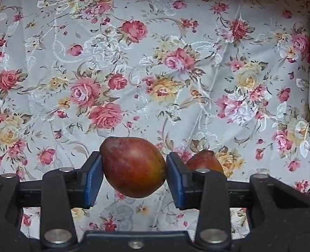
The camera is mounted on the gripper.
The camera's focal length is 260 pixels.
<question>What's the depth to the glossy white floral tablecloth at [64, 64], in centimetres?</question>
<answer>23.3 centimetres.</answer>
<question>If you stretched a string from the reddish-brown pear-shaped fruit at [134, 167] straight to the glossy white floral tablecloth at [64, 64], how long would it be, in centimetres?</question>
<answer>15.0 centimetres.</answer>
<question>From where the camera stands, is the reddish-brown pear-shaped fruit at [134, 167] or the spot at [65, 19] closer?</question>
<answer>The reddish-brown pear-shaped fruit at [134, 167].</answer>
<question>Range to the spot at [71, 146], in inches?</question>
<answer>8.8 inches.</answer>
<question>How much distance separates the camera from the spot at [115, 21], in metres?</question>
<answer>0.242 metres.</answer>
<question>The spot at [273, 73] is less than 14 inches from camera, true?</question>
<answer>Yes.</answer>
